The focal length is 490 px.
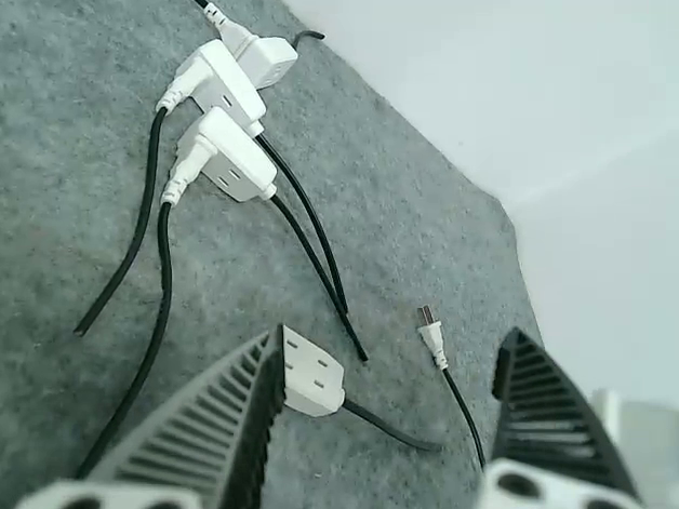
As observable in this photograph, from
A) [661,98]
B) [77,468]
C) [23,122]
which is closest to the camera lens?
[77,468]

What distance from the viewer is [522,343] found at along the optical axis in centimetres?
11.2

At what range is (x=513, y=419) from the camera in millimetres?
91

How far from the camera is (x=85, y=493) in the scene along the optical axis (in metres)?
0.072

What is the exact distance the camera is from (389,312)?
377 mm

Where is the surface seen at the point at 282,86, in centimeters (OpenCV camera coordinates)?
(-4.5, -13.2, 38.6)

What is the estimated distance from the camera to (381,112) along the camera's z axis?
1.739ft

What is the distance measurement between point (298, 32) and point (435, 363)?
12.49 inches

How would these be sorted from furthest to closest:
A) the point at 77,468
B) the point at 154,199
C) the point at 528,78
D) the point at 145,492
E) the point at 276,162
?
the point at 528,78 → the point at 276,162 → the point at 154,199 → the point at 77,468 → the point at 145,492

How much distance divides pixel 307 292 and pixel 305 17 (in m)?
0.295

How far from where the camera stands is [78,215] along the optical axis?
20.5 cm

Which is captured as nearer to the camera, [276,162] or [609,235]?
[276,162]

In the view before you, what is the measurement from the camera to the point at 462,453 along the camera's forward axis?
1.246 feet

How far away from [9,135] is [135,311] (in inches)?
3.39

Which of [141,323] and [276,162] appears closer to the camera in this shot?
[141,323]

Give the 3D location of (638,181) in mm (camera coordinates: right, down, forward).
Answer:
(416, -102, 685)

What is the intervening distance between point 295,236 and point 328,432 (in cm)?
12.3

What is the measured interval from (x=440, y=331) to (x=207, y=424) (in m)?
0.343

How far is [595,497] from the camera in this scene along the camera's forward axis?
0.072m

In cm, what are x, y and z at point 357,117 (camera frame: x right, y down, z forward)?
(1.7, -13.4, 47.7)

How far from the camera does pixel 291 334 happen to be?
0.250 metres

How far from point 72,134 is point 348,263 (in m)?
0.199
